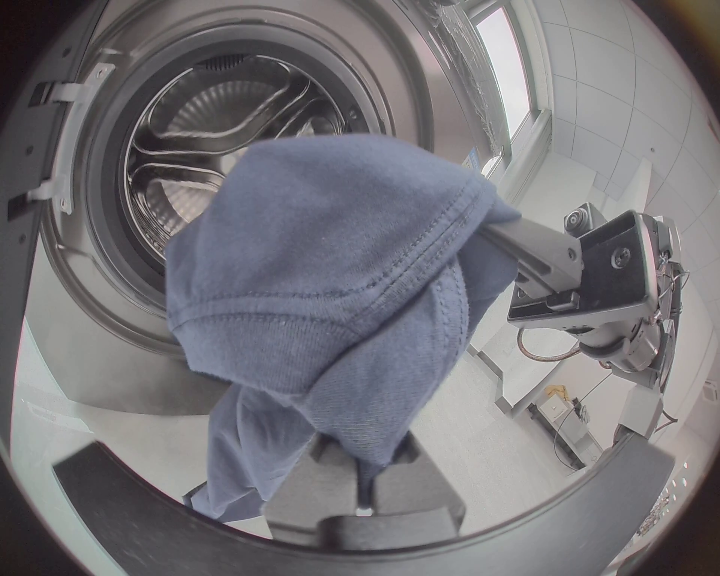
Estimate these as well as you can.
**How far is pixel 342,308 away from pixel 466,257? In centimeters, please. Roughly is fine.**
It comes to 6 centimeters.

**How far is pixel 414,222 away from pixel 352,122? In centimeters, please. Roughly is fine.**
It comes to 19 centimeters.

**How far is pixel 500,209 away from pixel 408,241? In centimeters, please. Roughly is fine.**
It comes to 5 centimeters.

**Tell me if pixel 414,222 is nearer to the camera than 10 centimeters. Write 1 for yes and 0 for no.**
1

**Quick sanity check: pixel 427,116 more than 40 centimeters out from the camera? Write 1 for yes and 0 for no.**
0

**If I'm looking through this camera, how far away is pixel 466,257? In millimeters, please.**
I'd say 83 millimeters.

